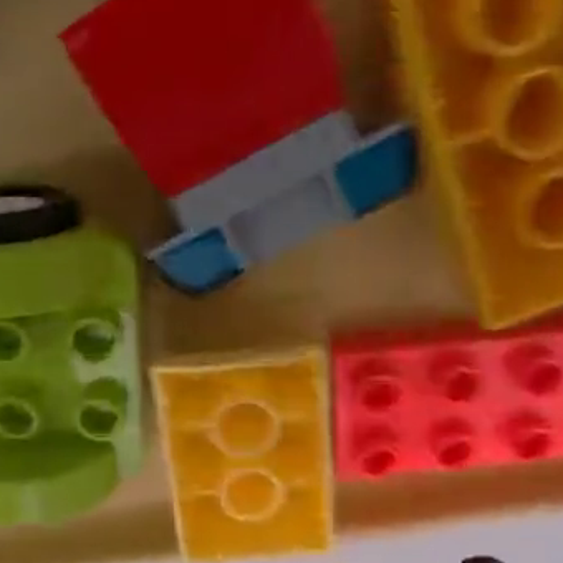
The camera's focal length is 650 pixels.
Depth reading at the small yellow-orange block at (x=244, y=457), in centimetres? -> Roughly 12.8 cm.
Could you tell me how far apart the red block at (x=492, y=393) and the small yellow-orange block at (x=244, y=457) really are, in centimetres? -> Roughly 5.3 cm.
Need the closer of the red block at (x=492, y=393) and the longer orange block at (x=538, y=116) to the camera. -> The longer orange block.
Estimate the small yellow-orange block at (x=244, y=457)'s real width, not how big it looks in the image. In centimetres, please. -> Roughly 3.1 cm.
